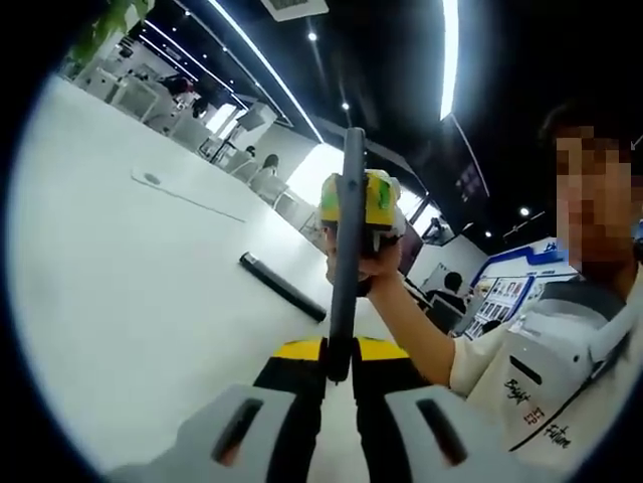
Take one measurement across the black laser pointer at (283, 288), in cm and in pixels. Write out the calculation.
Real span ~ 14.7 cm
Opposite edges: (241, 256), (323, 318)
Apparent span = sqrt((323 - 241)**2 + (318 - 256)**2) = 103 px
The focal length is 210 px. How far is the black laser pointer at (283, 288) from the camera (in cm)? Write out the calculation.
Distance from the camera = focal length * real span / apparent span = 210 * 14.7 / 103 = 30.0 cm
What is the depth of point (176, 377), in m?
0.080
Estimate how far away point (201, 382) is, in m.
0.092
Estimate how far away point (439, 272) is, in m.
2.583
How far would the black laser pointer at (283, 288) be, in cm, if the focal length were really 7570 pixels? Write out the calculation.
Distance from the camera = focal length * real span / apparent span = 7570 * 14.7 / 103 = 1080.4 cm
